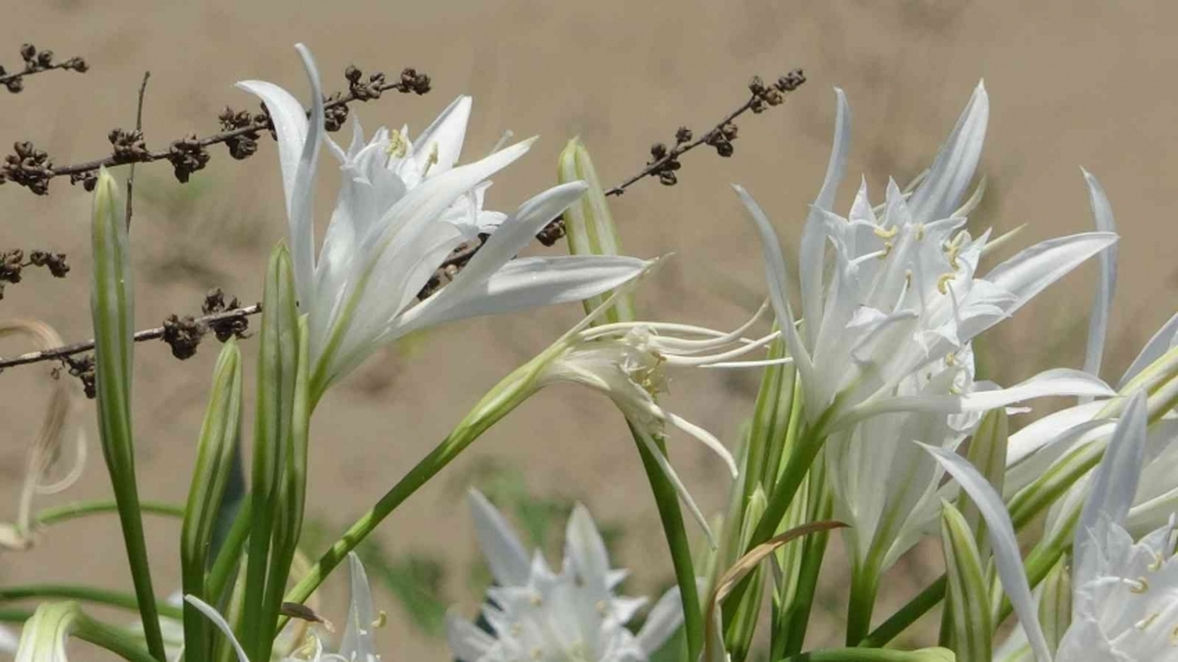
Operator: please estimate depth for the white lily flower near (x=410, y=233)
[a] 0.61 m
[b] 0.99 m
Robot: a
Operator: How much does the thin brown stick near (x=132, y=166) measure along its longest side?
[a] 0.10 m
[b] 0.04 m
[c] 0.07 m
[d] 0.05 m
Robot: d
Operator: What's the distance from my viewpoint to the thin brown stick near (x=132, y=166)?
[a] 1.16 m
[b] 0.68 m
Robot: b
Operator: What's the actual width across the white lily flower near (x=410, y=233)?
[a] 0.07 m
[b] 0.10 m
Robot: b
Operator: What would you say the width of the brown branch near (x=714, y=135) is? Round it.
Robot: 0.01 m.
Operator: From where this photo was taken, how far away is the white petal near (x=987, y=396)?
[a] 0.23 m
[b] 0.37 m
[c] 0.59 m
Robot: c
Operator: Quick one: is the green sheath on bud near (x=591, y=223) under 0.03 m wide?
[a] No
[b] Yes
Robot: b
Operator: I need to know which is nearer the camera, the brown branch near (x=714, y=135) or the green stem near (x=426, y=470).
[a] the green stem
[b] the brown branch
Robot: a
